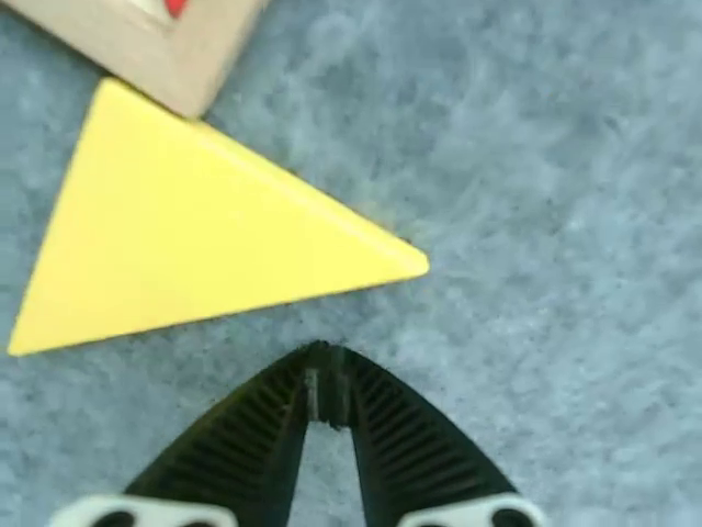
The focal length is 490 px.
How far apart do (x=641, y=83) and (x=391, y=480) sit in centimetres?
8.3

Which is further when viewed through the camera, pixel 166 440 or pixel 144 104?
pixel 166 440

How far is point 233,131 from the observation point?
0.096 metres

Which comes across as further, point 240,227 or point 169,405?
point 169,405

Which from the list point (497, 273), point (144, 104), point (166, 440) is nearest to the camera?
point (144, 104)

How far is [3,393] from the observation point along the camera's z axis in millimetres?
125

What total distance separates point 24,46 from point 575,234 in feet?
0.367

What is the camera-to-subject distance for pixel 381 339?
0.114 metres

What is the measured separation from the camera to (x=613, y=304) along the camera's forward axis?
10.9 cm

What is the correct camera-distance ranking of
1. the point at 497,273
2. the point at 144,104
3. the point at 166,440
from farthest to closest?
the point at 166,440 → the point at 497,273 → the point at 144,104

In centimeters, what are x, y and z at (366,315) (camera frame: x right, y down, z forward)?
(0.1, 1.2, 11.2)

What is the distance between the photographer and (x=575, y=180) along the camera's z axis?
3.83 inches

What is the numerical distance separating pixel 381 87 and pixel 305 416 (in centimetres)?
6.9

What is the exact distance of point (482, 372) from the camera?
117 millimetres

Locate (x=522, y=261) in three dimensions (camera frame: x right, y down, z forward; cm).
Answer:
(3.4, 0.0, 10.5)

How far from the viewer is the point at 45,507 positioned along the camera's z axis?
14.3 centimetres

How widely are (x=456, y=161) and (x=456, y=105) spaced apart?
0.034ft

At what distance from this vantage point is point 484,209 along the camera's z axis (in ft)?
0.329

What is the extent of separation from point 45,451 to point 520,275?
0.131 meters

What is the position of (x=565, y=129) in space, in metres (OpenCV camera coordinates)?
(0.038, -0.025, 0.093)

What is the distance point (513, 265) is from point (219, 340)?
0.226ft

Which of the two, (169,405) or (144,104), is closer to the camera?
(144,104)

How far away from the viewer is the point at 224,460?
0.277 ft
